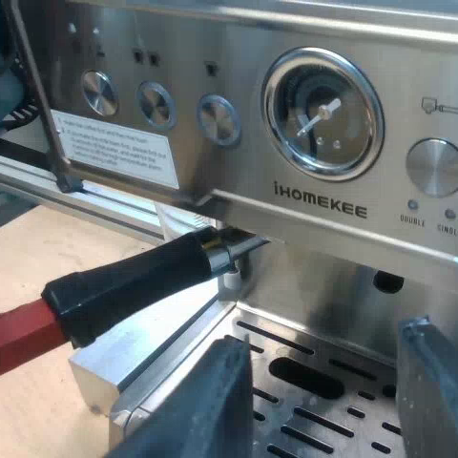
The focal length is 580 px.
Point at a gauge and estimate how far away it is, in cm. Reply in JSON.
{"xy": [322, 107], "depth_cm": 19.7}
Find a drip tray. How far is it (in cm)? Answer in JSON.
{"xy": [324, 398], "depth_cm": 38.4}
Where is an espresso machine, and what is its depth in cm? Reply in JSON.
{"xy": [411, 145], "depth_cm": 18.6}
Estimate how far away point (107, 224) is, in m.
0.656
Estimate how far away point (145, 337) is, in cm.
44.3
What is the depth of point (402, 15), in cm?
16.6
